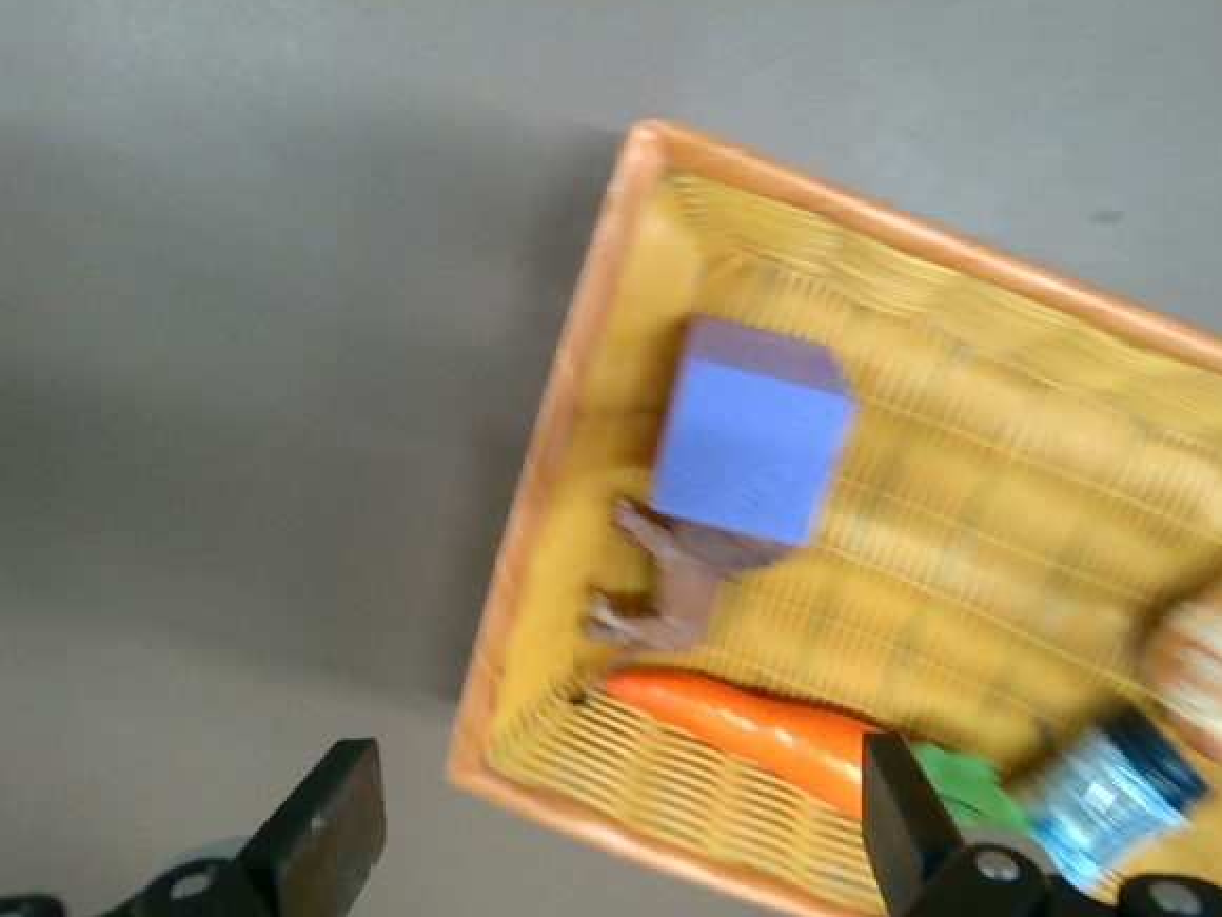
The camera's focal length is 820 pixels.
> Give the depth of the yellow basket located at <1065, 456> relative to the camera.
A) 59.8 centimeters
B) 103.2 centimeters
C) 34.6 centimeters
C
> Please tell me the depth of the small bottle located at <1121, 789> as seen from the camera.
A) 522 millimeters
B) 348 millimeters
B
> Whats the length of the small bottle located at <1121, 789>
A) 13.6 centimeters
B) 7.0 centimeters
B
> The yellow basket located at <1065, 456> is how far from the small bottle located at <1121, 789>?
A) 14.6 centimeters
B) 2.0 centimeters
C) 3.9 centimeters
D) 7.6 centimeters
A
